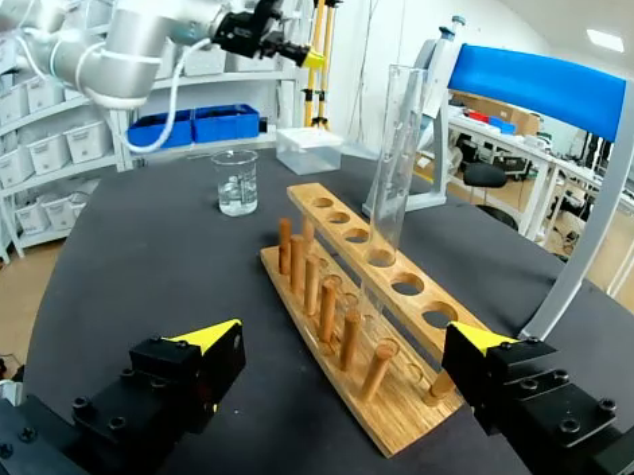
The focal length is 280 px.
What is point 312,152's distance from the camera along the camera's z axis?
0.536 metres

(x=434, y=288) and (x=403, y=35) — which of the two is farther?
(x=403, y=35)

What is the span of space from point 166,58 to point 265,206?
1.473 metres

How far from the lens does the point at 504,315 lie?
9.64 inches

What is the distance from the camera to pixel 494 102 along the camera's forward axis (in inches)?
95.97

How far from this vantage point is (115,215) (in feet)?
1.295

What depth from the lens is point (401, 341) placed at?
0.704 feet

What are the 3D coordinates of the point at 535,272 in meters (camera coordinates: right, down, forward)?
(0.295, 0.052, 0.303)

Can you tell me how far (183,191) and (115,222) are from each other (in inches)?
5.61

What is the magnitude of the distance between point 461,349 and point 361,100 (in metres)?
2.748

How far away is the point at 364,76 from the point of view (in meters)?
2.342

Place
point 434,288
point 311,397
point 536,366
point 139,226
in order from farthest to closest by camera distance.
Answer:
point 139,226 > point 311,397 > point 434,288 > point 536,366

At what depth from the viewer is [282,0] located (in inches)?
13.11

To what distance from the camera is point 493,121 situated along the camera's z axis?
1665mm

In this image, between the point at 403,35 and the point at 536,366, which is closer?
the point at 536,366

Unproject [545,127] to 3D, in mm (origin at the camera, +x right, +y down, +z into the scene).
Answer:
(4465, -2166, 3929)

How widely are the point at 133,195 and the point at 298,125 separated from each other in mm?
1537

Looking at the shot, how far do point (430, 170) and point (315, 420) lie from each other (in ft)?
7.190

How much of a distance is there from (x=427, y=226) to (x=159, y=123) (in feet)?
6.703

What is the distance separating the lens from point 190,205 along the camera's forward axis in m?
0.430

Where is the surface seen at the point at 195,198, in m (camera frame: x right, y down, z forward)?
(-0.207, -0.064, 0.450)

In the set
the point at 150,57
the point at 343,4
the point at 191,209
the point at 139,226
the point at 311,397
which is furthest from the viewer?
the point at 343,4
